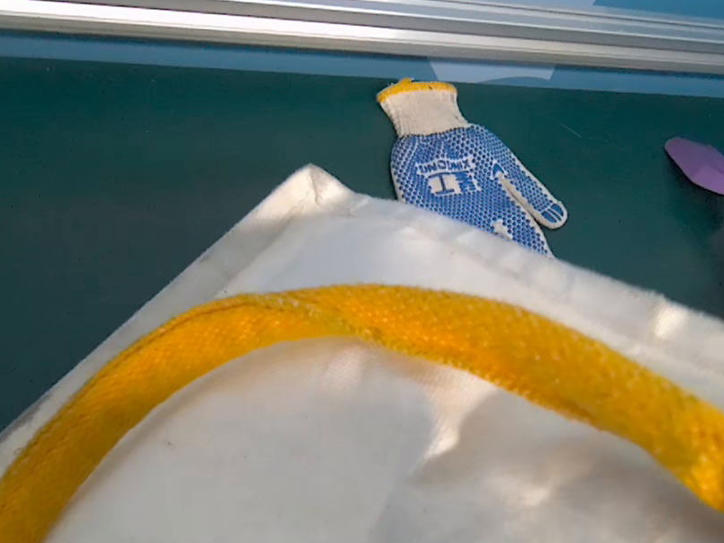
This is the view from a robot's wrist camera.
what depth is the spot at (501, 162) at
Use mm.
499 millimetres
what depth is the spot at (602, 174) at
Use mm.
538 millimetres
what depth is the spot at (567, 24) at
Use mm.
526 millimetres
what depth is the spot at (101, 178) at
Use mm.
404 millimetres
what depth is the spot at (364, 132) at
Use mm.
486 millimetres
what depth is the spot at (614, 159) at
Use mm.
553 millimetres
